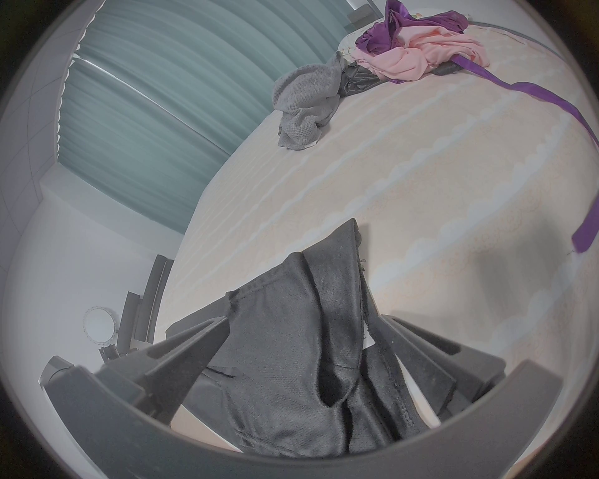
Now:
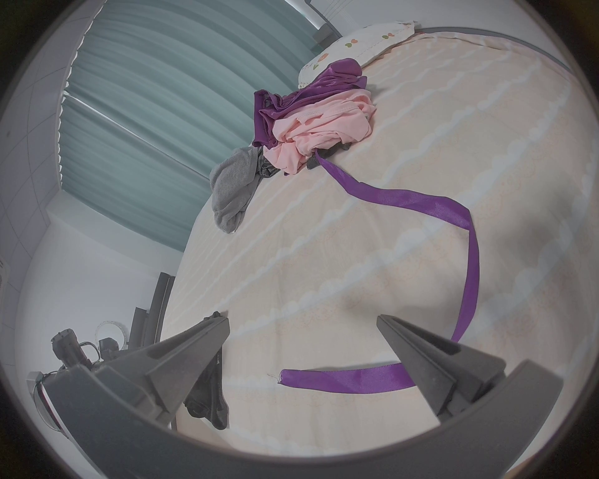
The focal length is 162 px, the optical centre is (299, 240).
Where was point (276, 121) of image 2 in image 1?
[404, 27]
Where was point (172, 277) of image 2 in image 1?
[170, 259]
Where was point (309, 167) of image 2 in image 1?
[438, 74]
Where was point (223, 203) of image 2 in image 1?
[303, 104]
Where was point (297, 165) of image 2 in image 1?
[424, 70]
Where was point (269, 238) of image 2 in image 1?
[426, 114]
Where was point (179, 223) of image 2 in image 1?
[182, 201]
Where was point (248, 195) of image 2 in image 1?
[329, 109]
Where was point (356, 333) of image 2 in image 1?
out of view
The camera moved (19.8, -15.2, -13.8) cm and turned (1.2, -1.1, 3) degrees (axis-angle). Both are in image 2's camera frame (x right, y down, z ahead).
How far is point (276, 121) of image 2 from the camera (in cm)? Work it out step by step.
Same point in image 1: (404, 27)
Lens distortion: too large to triangulate
Estimated depth ≈ 24.1 cm
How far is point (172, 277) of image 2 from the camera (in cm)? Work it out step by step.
Same point in image 1: (170, 259)
Lens distortion: too large to triangulate
Estimated depth ≈ 213.9 cm
